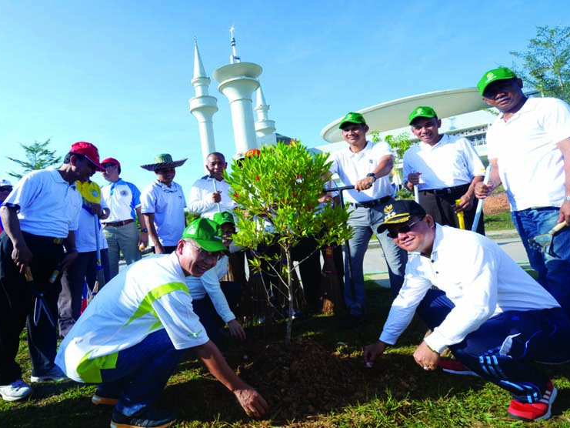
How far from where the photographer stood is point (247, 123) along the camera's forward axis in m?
20.5

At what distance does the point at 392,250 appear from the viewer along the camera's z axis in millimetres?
3710

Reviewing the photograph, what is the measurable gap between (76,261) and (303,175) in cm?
289

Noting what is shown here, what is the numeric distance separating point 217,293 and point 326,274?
166cm

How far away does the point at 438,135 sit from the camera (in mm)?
3967

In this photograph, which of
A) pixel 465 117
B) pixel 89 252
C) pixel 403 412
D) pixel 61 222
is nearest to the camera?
pixel 403 412

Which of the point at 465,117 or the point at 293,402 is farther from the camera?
the point at 465,117

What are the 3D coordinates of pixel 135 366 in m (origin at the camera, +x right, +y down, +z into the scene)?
(-0.96, 0.97, 2.29)

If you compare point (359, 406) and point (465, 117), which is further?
point (465, 117)

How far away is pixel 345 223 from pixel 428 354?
1175 millimetres

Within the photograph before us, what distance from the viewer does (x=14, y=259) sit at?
2.84m

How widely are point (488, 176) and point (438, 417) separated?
2139 mm

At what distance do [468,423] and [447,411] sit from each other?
13 centimetres

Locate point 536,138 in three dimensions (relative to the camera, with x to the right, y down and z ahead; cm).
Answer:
(192, -58, 280)

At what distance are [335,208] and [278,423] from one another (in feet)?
5.21

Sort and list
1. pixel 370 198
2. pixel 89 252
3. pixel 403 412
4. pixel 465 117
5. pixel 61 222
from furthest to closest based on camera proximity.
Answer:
pixel 465 117 > pixel 89 252 > pixel 370 198 > pixel 61 222 > pixel 403 412

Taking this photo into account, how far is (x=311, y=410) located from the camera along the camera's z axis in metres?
2.29

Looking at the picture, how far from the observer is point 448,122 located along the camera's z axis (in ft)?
137

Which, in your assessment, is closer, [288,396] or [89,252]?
[288,396]

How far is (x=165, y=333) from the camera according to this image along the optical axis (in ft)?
7.62

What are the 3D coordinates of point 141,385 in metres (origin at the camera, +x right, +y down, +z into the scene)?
(-0.91, 1.08, 2.26)

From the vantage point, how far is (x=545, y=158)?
2774 mm

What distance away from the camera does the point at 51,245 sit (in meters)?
3.13
